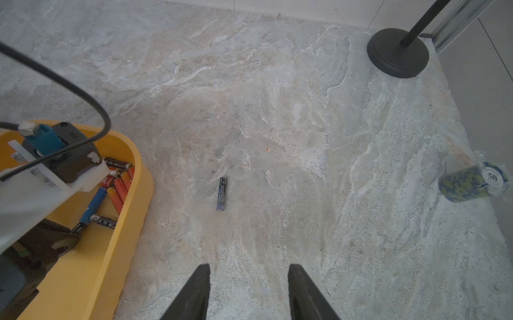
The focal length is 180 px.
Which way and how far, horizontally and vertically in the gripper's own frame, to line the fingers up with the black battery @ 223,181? left: 37 mm, down: 38 mm
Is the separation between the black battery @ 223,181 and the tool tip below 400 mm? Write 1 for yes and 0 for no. 1
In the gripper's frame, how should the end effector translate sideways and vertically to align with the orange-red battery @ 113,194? left: 178 mm, down: 43 mm
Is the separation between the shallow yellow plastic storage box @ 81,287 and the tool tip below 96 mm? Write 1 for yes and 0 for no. 0
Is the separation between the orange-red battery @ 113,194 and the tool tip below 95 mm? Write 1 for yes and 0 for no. 0
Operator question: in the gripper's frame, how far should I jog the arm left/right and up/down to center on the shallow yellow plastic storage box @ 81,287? left: 193 mm, down: 116 mm
